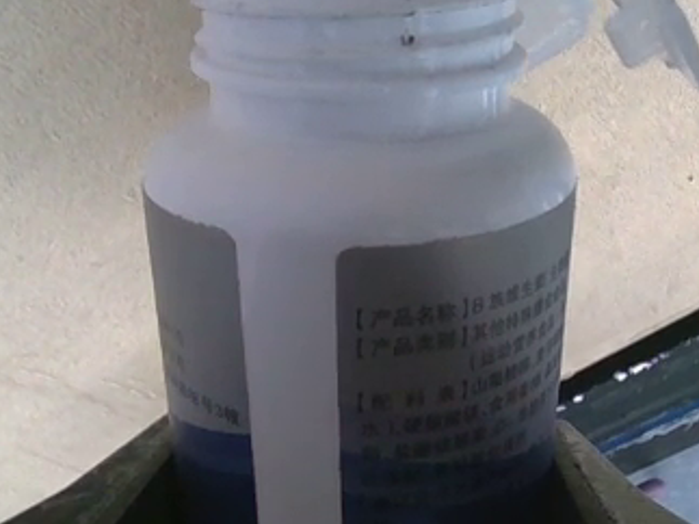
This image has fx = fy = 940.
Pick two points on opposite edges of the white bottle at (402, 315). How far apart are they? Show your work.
Real size ≈ 4.5 cm
Edges: (159, 315), (563, 315)
Size in pixels = 563 - 159 = 404 px
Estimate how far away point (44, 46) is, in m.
0.143
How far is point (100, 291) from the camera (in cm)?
20.4
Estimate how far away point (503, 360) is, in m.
0.100
